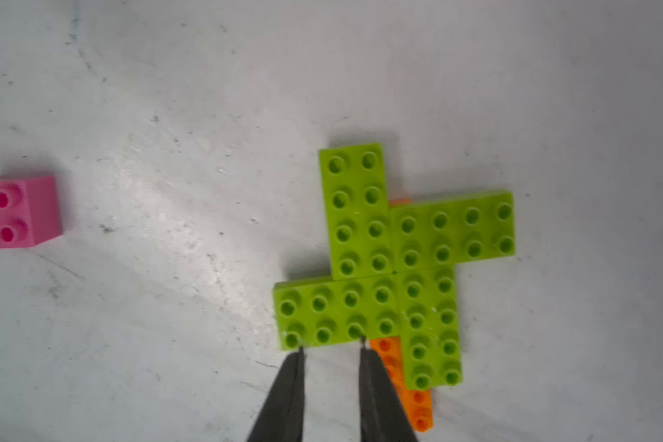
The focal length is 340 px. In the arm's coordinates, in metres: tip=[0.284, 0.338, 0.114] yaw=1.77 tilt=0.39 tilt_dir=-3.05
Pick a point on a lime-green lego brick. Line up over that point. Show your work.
Lime-green lego brick: pixel (353, 173)
Where the gripper would land: (331, 272)
Gap right in the image ~ 0.011 m
Gap up in the image ~ 0.048 m
Image right, in the arm's axes = (cos(yaw), sin(yaw)) = (cos(1.77), sin(1.77)) = (-0.198, 0.980)
Image up, in the arm's axes = (-sin(yaw), cos(yaw)) = (-0.980, -0.198)
Move = gap right * image right + gap up * image up = 0.011 * (-0.198, 0.980) + 0.048 * (-0.980, -0.198) = (-0.049, 0.001) m
Target = tip + move = (0.284, 0.338) + (-0.049, 0.001) = (0.235, 0.339) m
Distance to move = sqrt((-0.049)**2 + 0.001**2) = 0.049 m
Lined up to begin with (within 0.02 m)? 0.049 >= 0.02, so no
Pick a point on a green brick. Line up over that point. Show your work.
Green brick: pixel (427, 288)
Where the gripper would land: (331, 272)
Gap right in the image ~ 0.049 m
Gap up in the image ~ -0.008 m
Image right, in the arm's axes = (cos(yaw), sin(yaw)) = (cos(1.77), sin(1.77)) = (-0.198, 0.980)
Image up, in the arm's axes = (-sin(yaw), cos(yaw)) = (-0.980, -0.198)
Move = gap right * image right + gap up * image up = 0.049 * (-0.198, 0.980) + (-0.008) * (-0.980, -0.198) = (-0.002, 0.050) m
Target = tip + move = (0.284, 0.338) + (-0.002, 0.050) = (0.282, 0.388) m
Distance to move = sqrt((-0.002)**2 + 0.050**2) = 0.050 m
Lined up to begin with (within 0.02 m)? 0.050 >= 0.02, so no
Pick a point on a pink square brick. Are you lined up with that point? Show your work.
Pink square brick: pixel (9, 208)
Where the gripper would land: (331, 272)
Gap right in the image ~ -0.158 m
Gap up in the image ~ 0.031 m
Image right, in the arm's axes = (cos(yaw), sin(yaw)) = (cos(1.77), sin(1.77)) = (-0.198, 0.980)
Image up, in the arm's axes = (-sin(yaw), cos(yaw)) = (-0.980, -0.198)
Move = gap right * image right + gap up * image up = -0.158 * (-0.198, 0.980) + 0.031 * (-0.980, -0.198) = (0.001, -0.161) m
Target = tip + move = (0.284, 0.338) + (0.001, -0.161) = (0.285, 0.177) m
Distance to move = sqrt(0.001**2 + (-0.161)**2) = 0.161 m
Lined up (within 0.02 m)? 0.161 >= 0.02, so no
